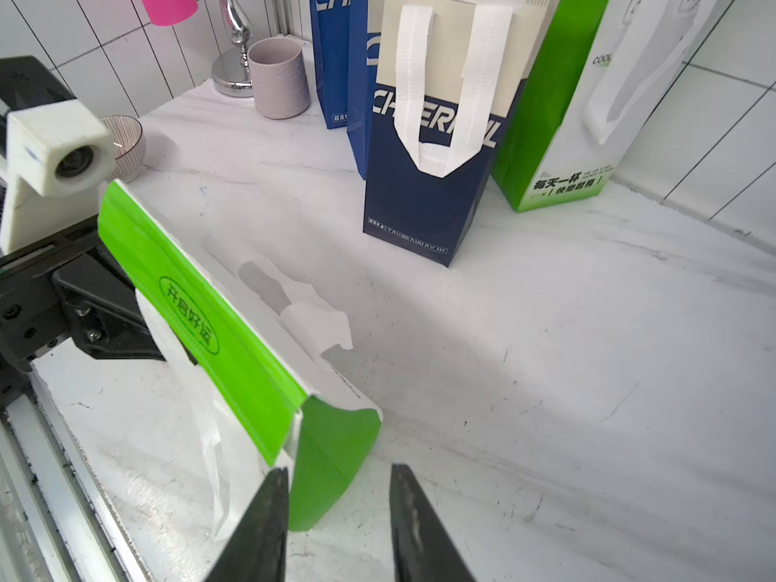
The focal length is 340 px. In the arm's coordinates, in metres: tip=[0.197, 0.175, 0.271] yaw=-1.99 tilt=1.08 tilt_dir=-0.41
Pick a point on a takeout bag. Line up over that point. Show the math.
Takeout bag: at (461, 32)
Going straight down, the gripper lands at: (342, 531)
Gap right in the picture ≈ 0.090 m
Gap up in the picture ≈ 0.284 m
Picture right, in the arm's axes = (cos(yaw), sin(yaw)) = (cos(-1.99), sin(-1.99)) = (-0.407, -0.913)
Picture up, in the arm's axes = (-sin(yaw), cos(yaw)) = (0.913, -0.407)
Move = gap right × picture right + gap up × picture up = 0.090 × (-0.407, -0.913) + 0.284 × (0.913, -0.407) = (0.223, -0.198) m
New position = tip + move = (0.197, 0.175) + (0.223, -0.198) = (0.420, -0.023) m
Length of the move = √(0.223² + (-0.198)²) = 0.298 m
Lined up to begin with (within 0.02 m)? 0.298 ≥ 0.02, so no
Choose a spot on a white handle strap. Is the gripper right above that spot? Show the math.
White handle strap: at (437, 160)
Going straight down, the gripper lands at: (342, 531)
Gap right in the picture ≈ 0.084 m
Gap up in the picture ≈ 0.249 m
Picture right, in the arm's axes = (cos(yaw), sin(yaw)) = (cos(-1.99), sin(-1.99)) = (-0.407, -0.913)
Picture up, in the arm's axes = (-sin(yaw), cos(yaw)) = (0.913, -0.407)
Move = gap right × picture right + gap up × picture up = 0.084 × (-0.407, -0.913) + 0.249 × (0.913, -0.407) = (0.193, -0.178) m
New position = tip + move = (0.197, 0.175) + (0.193, -0.178) = (0.390, -0.003) m
Length of the move = √(0.193² + (-0.178)²) = 0.263 m
Lined up (within 0.02 m)? 0.263 ≥ 0.02, so no
